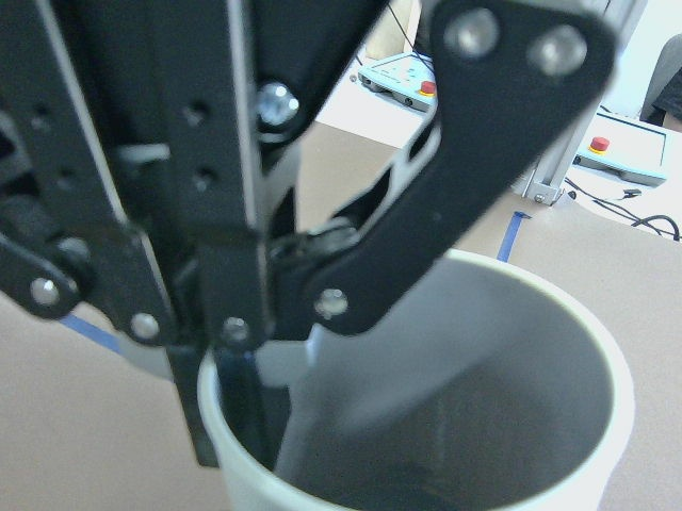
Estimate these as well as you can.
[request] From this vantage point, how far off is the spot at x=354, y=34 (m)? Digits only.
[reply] 0.070
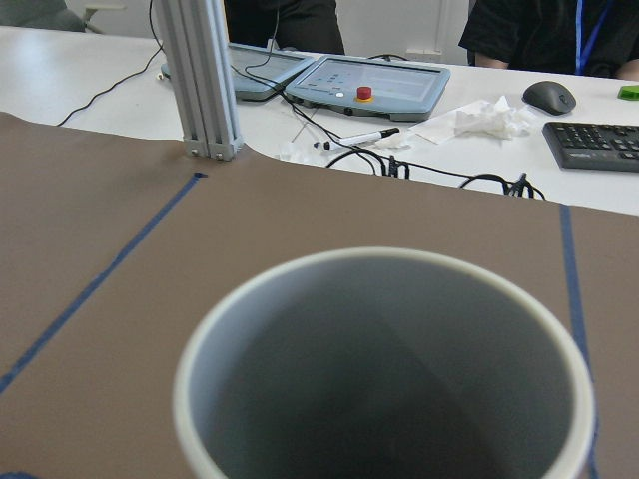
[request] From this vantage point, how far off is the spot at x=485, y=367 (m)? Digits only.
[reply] 0.128
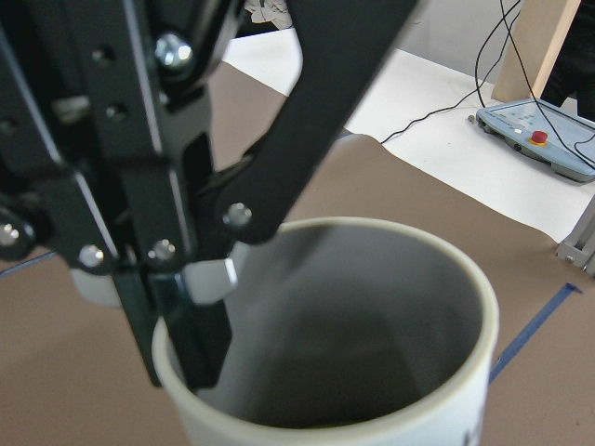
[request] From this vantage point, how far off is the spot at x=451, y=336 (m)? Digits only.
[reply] 0.138
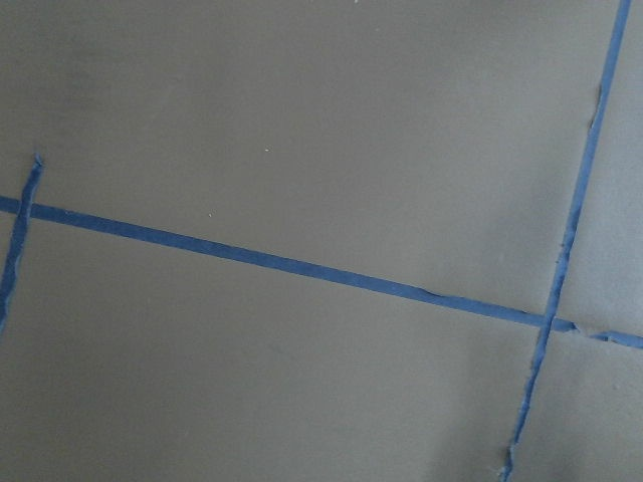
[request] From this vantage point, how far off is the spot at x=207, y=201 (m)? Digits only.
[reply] 0.334
